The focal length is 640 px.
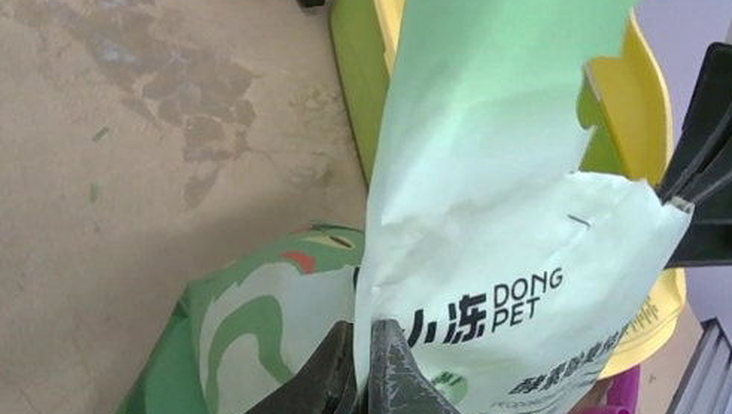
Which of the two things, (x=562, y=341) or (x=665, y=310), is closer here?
(x=562, y=341)

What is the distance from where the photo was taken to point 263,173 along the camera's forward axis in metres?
0.407

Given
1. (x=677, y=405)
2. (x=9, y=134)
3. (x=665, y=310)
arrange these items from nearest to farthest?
1. (x=9, y=134)
2. (x=665, y=310)
3. (x=677, y=405)

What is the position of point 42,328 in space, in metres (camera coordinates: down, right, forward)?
(0.054, -0.143, 0.289)

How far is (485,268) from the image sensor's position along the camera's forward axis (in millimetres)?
155

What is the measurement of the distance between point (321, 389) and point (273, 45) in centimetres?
39.1

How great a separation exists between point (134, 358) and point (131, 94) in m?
0.148

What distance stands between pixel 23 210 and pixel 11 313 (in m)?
0.049

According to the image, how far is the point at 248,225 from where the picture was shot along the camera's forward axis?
38.3 cm

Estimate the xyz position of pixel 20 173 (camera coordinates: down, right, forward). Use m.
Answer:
(-0.015, -0.162, 0.310)

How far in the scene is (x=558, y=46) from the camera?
0.525ft

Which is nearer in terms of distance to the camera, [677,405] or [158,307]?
[158,307]

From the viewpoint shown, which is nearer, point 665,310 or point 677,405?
point 665,310

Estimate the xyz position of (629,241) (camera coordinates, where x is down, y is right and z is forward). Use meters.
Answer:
(0.010, 0.074, 0.174)

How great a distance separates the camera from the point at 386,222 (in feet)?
0.456

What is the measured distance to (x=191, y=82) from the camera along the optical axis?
398 mm

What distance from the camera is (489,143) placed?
0.505 feet

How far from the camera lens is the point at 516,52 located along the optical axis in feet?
0.502

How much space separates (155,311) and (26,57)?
0.145 m

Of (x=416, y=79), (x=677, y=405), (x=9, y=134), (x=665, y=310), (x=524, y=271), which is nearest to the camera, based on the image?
(x=416, y=79)

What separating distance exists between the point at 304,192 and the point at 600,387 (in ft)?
1.035

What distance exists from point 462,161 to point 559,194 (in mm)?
35

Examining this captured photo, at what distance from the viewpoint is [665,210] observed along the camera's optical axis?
0.180 meters
